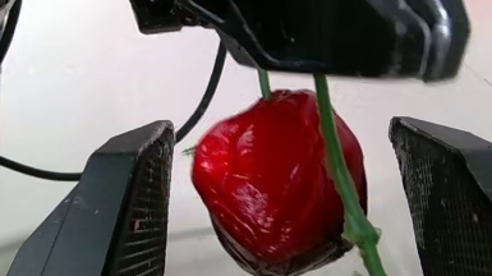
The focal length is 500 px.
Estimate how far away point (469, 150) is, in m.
0.076
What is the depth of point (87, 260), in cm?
6.0
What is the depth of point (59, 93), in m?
0.416
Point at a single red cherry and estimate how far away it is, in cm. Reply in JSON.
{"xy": [276, 183], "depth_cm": 7.9}
